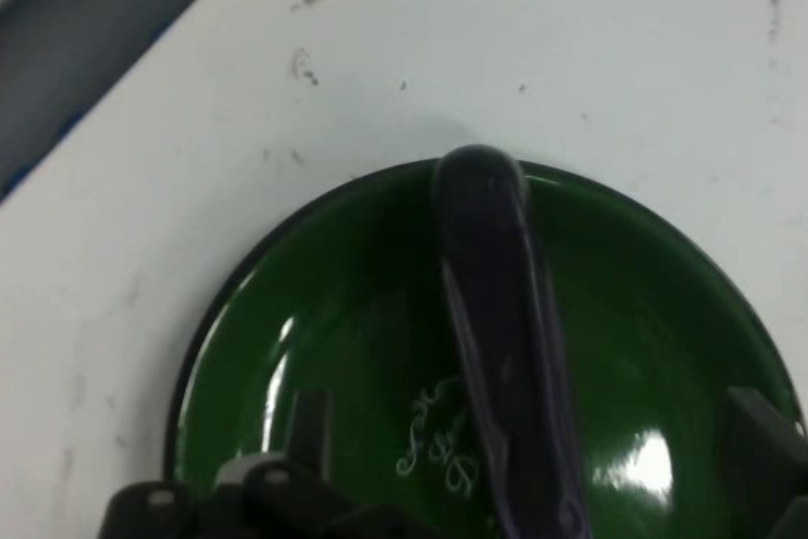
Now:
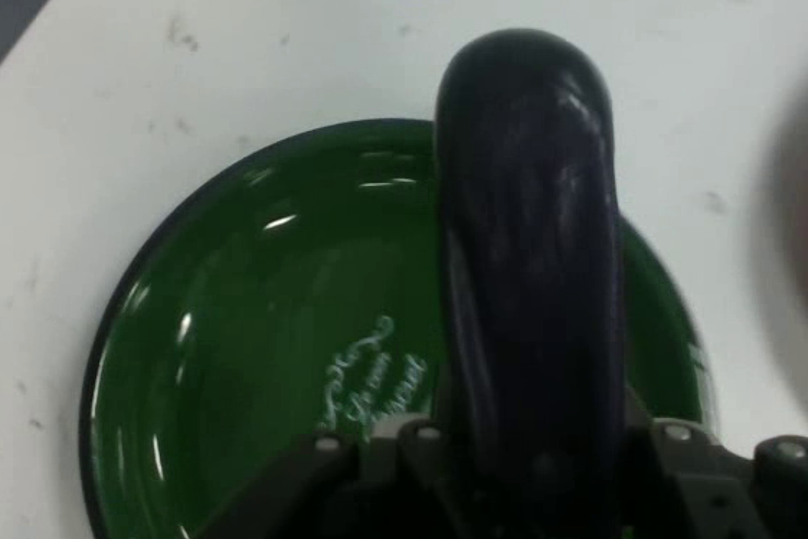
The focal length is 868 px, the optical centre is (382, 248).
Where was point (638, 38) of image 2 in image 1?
[761, 122]
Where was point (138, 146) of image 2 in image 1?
[255, 170]
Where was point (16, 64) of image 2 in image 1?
[144, 75]
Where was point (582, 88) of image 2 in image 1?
moved
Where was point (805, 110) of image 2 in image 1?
out of view
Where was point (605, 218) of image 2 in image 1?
moved
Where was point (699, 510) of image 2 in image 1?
on the gripper
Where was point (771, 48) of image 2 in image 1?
out of view
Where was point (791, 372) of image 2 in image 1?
out of view
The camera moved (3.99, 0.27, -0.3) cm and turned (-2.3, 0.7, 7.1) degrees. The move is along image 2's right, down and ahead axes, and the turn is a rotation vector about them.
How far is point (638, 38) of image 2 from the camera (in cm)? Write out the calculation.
Same point in image 1: (761, 122)
Lens distortion: small
With the camera's turn undone = (761, 122) rotated by (2.3, -0.7, -7.1) degrees = (731, 42)
Shift in x = 731 - 638 = 93 px
Pixels from centre = 731 - 382 = 349 px
Depth = (focal length * move right - pixels from centre * move ahead) / shift = (868 * 3.99 - 349 * (-0.3)) / 93 = (3463.32 - (-104.7)) / 93 = 3568.02 / 93 = 38.4 cm
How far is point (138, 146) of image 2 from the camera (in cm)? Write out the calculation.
Same point in image 1: (255, 170)
Lens distortion: small
With the camera's turn undone = (255, 170) rotated by (2.3, -0.7, -7.1) degrees = (233, 152)
Shift in x = 233 - 138 = 95 px
Pixels from centre = 233 - 382 = -149 px
Depth = (focal length * move right - pixels from centre * move ahead) / shift = (868 * 3.99 - (-149) * (-0.3)) / 95 = (3463.32 - 44.7) / 95 = 3418.62 / 95 = 36.0 cm
